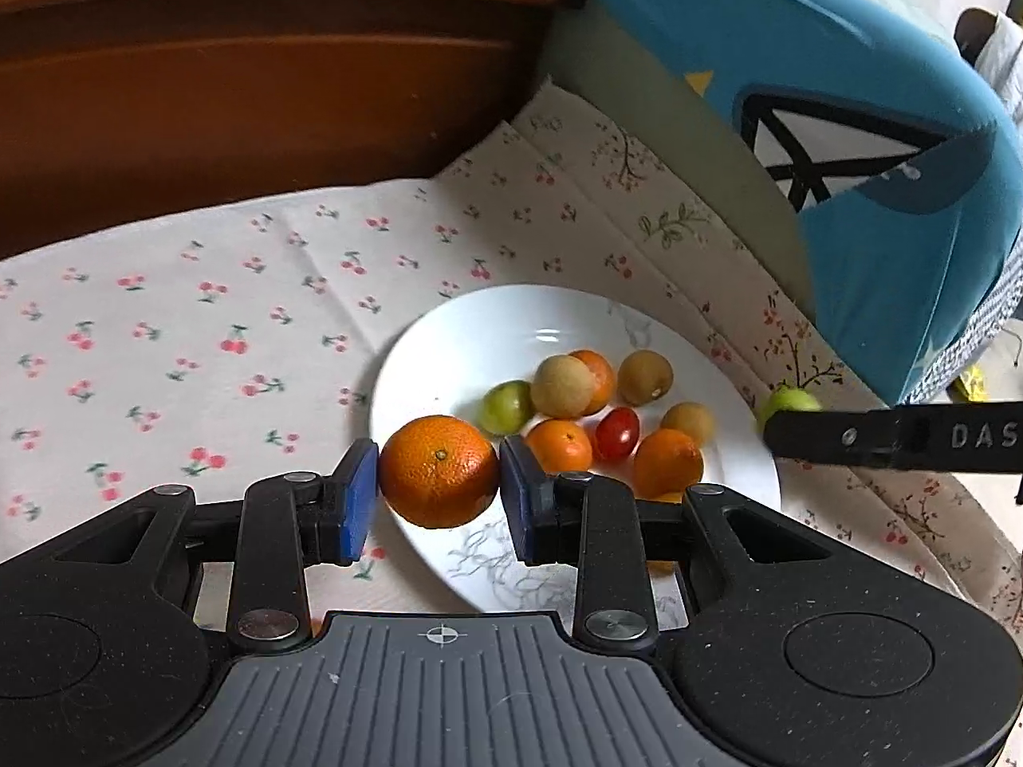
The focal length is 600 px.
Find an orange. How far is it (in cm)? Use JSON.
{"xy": [438, 470], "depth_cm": 13.5}
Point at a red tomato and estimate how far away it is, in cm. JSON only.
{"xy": [615, 430], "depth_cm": 25.8}
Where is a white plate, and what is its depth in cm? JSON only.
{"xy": [442, 339], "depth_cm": 28.9}
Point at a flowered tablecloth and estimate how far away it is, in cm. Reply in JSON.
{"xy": [139, 330], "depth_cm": 25.7}
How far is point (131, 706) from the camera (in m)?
0.044
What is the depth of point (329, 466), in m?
0.236
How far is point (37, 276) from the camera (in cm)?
25.9
